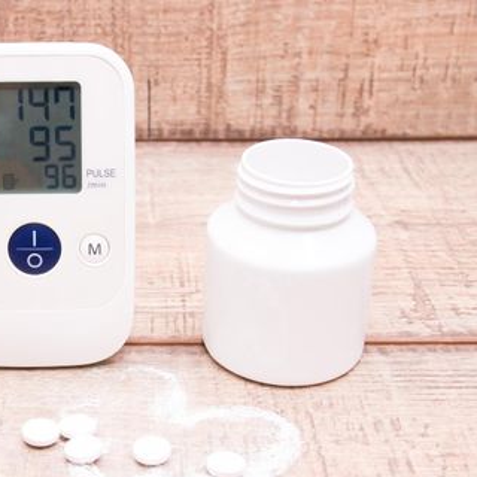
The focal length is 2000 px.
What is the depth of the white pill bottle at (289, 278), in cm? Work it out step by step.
Endpoints: (289, 139), (289, 387)
True size ≈ 7.9 cm
Size in the image = 387 − 139 = 248 px
Distance from the camera = focal length × true size / size in the image = 2000 × 7.9 / 248 = 63.7 cm
